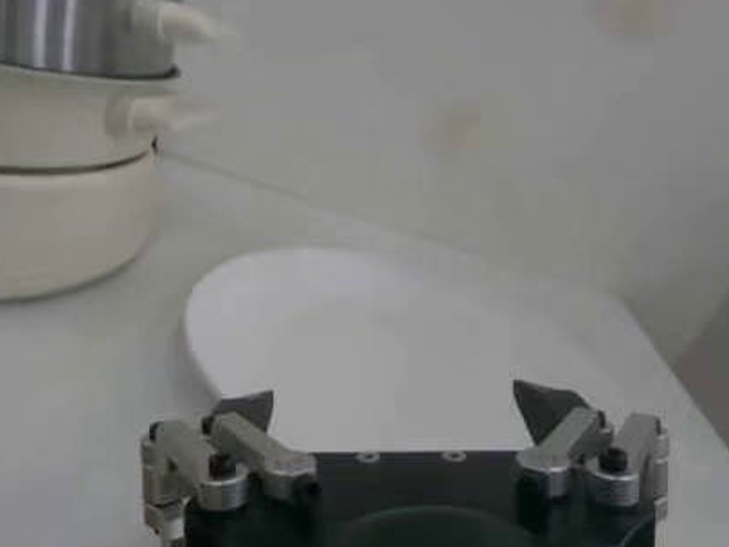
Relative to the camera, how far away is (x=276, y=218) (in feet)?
2.237

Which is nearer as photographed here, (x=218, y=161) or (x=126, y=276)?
(x=126, y=276)

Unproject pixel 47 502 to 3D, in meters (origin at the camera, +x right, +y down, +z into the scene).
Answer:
(-0.134, 0.097, 0.255)

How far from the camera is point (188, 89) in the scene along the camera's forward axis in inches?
29.38

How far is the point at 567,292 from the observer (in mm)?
725

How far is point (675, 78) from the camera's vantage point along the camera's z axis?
0.664m

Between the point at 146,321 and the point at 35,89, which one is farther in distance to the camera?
the point at 146,321

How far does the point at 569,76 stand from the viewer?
0.680 metres

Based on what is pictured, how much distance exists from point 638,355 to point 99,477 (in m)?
0.505

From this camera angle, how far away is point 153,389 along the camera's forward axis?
0.344 m

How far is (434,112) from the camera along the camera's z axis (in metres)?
0.717

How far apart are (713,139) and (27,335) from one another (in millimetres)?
714

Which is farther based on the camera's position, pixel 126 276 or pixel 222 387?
pixel 126 276

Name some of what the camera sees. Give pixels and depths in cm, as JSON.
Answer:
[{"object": "bare white plate", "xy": [366, 324], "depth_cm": 47.9}]

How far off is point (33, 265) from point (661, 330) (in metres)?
0.718

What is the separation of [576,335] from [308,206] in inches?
14.05

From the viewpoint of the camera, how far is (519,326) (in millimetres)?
533

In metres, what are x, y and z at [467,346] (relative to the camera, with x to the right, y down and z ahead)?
(0.084, 0.059, 0.490)
